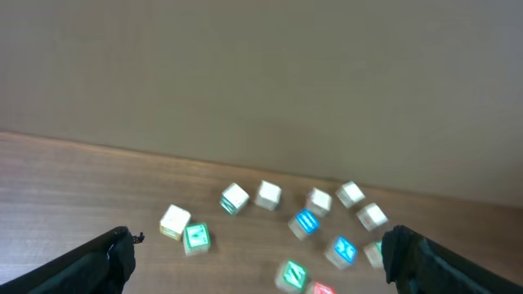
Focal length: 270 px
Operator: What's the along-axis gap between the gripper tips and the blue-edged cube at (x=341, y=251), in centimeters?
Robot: 21.9 cm
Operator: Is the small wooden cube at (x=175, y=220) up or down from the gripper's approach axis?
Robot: Down
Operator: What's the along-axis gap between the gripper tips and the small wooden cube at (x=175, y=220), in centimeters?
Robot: 20.6 cm
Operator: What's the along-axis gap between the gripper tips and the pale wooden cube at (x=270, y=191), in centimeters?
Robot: 28.4 cm
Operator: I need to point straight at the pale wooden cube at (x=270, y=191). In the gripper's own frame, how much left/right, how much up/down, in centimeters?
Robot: 1.3 cm right / 18.1 cm down
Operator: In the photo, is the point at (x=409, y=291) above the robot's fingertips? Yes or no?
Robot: No
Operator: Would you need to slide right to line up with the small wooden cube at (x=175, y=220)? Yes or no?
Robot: No
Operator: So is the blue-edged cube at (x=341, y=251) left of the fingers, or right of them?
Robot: Right
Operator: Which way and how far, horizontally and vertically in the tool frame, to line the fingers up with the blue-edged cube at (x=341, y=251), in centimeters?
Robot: 12.1 cm right / 24.5 cm down
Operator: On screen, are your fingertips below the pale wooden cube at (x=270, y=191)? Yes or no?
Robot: Yes
